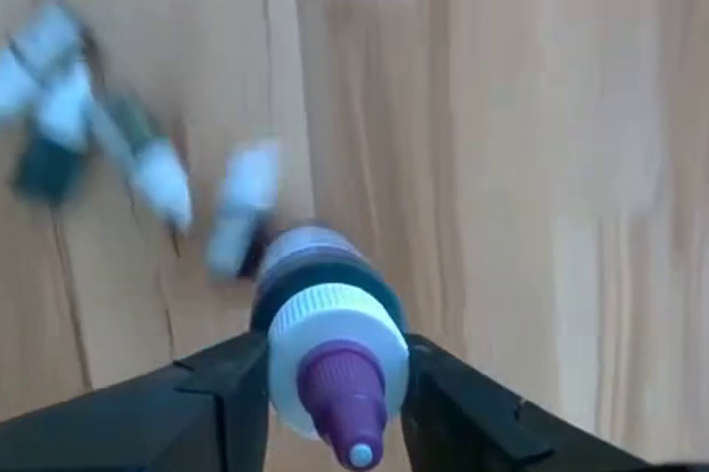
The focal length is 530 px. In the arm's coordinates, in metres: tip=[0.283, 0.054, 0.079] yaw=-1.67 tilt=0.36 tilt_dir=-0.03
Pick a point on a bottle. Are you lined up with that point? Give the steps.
Bottle: at (140, 150)
Where the gripper would land: (341, 354)
Gap right in the image ≈ -0.063 m
Gap up in the image ≈ 0.057 m
Image right, in the arm's axes = (cos(yaw), sin(yaw)) = (cos(-1.67), sin(-1.67)) = (-0.099, -0.995)
Image up, in the arm's axes = (-sin(yaw), cos(yaw)) = (0.995, -0.099)
Move = gap right × image right + gap up × image up = -0.063 × (-0.099, -0.995) + 0.057 × (0.995, -0.099) = (0.063, 0.057) m
New position = tip + move = (0.283, 0.054) + (0.063, 0.057) = (0.346, 0.111) m
Distance to move = √(0.063² + 0.057²) = 0.085 m
Lined up (within 0.02 m)? 0.085 ≥ 0.02, so no
